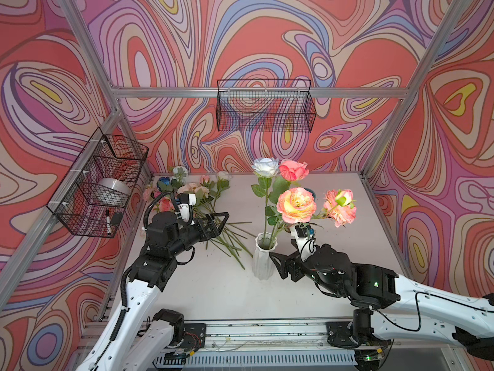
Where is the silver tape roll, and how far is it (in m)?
(114, 185), 0.744 m
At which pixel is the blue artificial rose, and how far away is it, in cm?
(165, 180), 108.1 cm
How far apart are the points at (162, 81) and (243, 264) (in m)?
0.801
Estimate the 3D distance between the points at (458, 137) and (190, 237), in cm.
89.1
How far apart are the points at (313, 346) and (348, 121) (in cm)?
93.9
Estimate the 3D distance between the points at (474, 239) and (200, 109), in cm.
107.4
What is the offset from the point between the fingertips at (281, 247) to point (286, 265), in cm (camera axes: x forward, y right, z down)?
-9.4, -0.1, 2.5
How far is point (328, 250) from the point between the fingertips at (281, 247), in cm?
20.1
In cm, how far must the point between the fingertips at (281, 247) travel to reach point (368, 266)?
23.8
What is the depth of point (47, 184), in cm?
64.1
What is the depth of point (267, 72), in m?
0.897
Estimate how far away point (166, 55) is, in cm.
83.8
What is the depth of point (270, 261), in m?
0.740
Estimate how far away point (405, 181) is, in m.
0.968
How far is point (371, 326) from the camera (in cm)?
63.5
